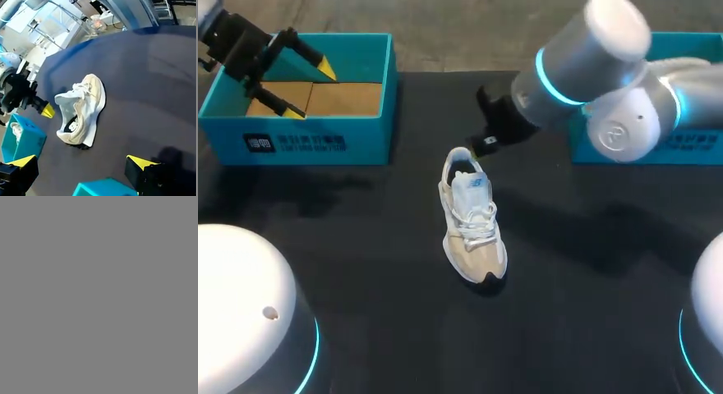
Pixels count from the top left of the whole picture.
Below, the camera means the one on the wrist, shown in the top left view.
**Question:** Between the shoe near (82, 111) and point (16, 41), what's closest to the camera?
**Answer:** the shoe near (82, 111)

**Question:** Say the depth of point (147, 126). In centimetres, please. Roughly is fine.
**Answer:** ~33 centimetres

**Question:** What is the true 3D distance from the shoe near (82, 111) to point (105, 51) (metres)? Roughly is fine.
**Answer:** ~0.36 metres

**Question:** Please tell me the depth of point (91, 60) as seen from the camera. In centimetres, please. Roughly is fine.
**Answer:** ~63 centimetres

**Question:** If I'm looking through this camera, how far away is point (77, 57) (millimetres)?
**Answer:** ~749 millimetres

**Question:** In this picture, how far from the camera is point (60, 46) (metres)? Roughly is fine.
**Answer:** ~2.81 metres

